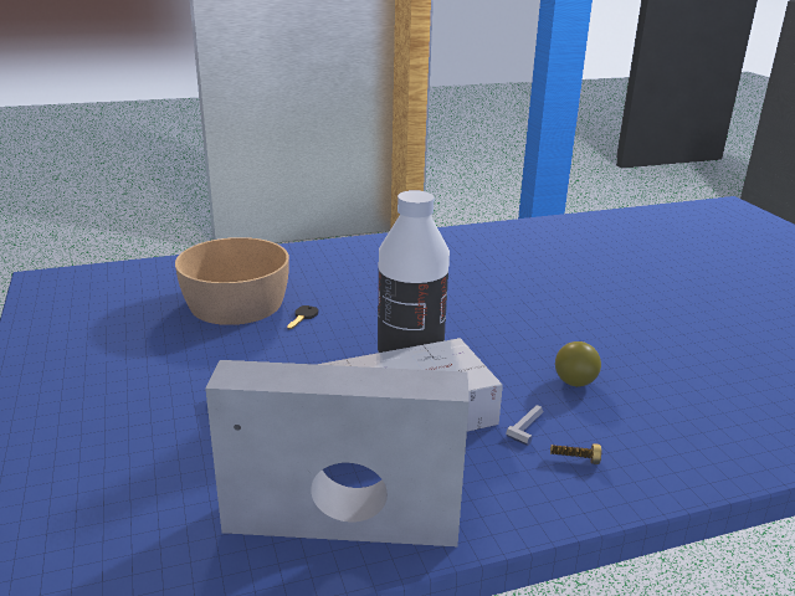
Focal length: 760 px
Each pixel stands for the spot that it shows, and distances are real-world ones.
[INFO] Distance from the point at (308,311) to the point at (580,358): 28 centimeters
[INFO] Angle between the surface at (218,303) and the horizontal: 80°
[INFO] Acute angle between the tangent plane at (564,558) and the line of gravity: 0°
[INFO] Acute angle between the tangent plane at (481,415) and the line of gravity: 0°
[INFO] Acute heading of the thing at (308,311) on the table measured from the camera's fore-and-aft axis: 22°
